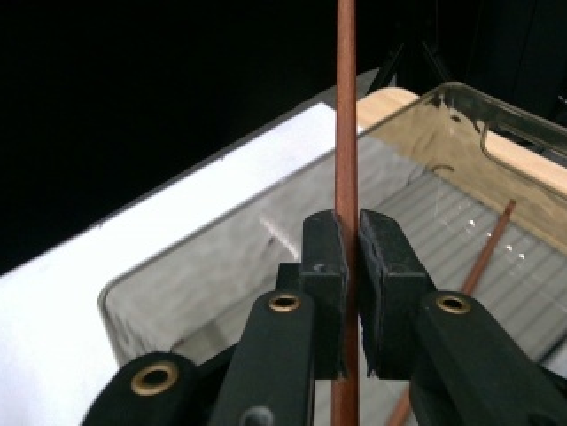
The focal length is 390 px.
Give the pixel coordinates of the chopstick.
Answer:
(344, 107)

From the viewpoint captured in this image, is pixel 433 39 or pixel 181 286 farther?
pixel 433 39

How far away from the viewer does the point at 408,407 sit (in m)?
0.195

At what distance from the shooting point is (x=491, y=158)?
0.884 feet

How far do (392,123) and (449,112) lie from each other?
0.051 meters

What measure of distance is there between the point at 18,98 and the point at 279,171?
1.628 feet

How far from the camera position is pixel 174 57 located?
28.96 inches

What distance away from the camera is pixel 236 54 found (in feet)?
2.662

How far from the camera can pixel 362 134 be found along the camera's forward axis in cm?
25.0

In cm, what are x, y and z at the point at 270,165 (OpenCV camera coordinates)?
(-1.2, -4.3, 35.7)

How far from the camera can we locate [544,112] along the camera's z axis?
1093 mm

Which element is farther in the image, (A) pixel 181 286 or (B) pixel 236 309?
(B) pixel 236 309

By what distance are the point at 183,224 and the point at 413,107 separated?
20.5 centimetres

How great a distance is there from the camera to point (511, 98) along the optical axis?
115.2 cm

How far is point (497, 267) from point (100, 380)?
0.266m

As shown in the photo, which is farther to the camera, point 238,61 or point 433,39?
point 433,39

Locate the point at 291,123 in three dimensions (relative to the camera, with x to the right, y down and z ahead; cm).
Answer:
(0.9, -9.1, 39.3)

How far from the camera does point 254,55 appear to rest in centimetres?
84.2
